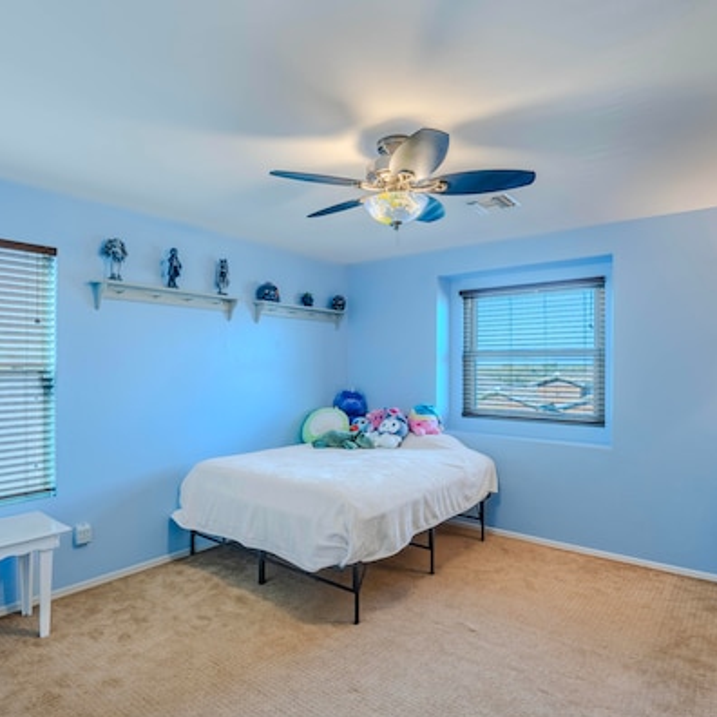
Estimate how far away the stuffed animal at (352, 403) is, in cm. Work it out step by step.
Edge pixels: (333, 405), (367, 405)
True size ≈ 32.0 cm
Size in pixels = 367 − 333 = 34 px
Focal length ≈ 520 px
Depth = focal length × true size / size in pixels = 520 × 32.0 / 34 = 489.4 cm
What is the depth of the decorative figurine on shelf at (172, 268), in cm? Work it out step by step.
Edge pixels: (173, 247), (172, 288)
True size ≈ 28.0 cm
Size in pixels = √((173 − 172)² + (288 − 247)²) = 41 px
Depth = focal length × true size / size in pixels = 520 × 28.0 / 41 = 355.1 cm
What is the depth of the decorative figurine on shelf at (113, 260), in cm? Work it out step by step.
Edge pixels: (108, 238), (122, 279)
True size ≈ 27.5 cm
Size in pixels = √((122 − 108)² + (279 − 238)²) = 43 px
Depth = focal length × true size / size in pixels = 520 × 27.5 / 43 = 332.6 cm
